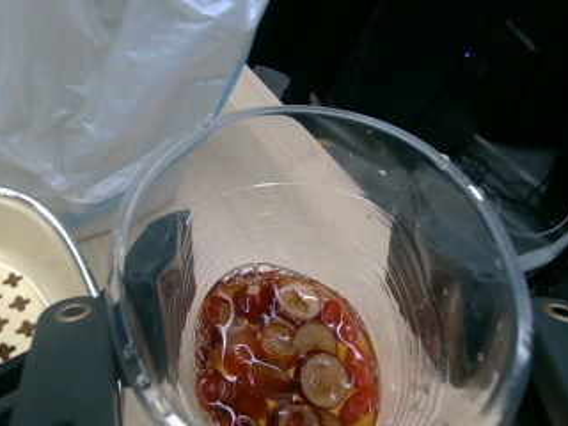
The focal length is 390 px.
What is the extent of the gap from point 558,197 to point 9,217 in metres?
2.173

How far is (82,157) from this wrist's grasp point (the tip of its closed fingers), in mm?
165

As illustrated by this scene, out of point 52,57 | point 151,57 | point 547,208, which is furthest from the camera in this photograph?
point 547,208

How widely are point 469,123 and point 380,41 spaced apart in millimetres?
633

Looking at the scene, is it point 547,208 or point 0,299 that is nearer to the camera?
point 0,299

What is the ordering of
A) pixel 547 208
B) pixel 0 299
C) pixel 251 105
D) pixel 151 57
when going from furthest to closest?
1. pixel 547 208
2. pixel 251 105
3. pixel 151 57
4. pixel 0 299

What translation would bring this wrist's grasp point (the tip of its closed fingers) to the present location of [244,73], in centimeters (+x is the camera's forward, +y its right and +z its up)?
(48.9, -6.4, 22.5)

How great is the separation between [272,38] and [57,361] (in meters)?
1.905

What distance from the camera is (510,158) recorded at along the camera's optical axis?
204.9 cm

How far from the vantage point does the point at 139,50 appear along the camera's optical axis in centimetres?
19.5

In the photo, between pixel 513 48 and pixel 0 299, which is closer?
pixel 0 299

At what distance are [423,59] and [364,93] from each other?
28.0 centimetres

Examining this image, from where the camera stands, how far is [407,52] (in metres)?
1.529

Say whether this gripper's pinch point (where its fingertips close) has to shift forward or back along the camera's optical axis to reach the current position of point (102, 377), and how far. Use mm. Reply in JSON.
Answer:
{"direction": "back", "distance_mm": 58}

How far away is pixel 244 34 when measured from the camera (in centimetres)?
22.1

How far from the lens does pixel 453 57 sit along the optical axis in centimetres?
144.1

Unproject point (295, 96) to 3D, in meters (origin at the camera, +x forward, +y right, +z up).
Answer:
(1.782, 0.050, 0.535)

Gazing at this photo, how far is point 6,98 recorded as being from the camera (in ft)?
0.576

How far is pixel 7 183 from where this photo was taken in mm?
212

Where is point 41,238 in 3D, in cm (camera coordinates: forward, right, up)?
(15.8, -10.4, -1.1)

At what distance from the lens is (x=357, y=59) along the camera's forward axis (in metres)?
1.669

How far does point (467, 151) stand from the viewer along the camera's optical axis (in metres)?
2.160

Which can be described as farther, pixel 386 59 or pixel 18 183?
pixel 386 59

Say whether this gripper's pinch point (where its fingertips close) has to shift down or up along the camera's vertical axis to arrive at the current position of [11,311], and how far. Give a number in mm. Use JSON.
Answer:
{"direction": "down", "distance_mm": 35}

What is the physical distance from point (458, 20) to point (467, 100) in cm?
37.2

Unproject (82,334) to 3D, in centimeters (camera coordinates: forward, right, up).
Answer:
(6.3, -3.4, -2.1)
